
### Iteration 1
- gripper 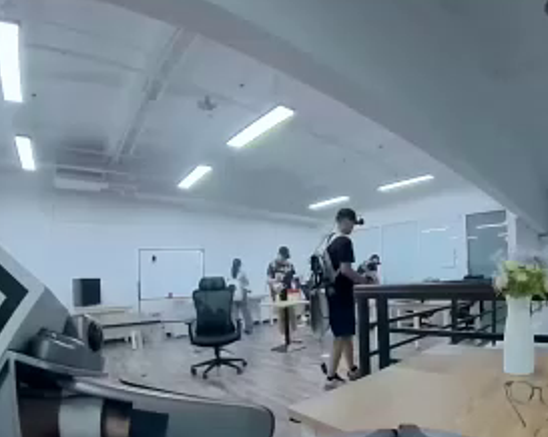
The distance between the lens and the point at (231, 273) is 6.1 m.

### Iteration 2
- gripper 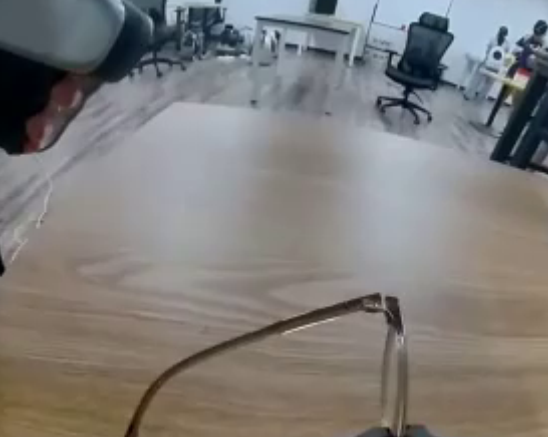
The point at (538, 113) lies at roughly 0.7 m from the camera.
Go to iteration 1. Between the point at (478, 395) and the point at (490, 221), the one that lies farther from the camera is the point at (490, 221).
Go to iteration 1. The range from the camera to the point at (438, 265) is 4.8 m.
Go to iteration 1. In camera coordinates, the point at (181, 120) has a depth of 4.9 m.
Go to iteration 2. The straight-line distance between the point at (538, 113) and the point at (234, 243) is 1.0 m.
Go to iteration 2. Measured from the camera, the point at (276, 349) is 0.2 m away.
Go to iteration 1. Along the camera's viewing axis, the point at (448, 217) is 4.9 m out.
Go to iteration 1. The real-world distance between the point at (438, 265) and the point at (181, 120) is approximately 4.9 m.
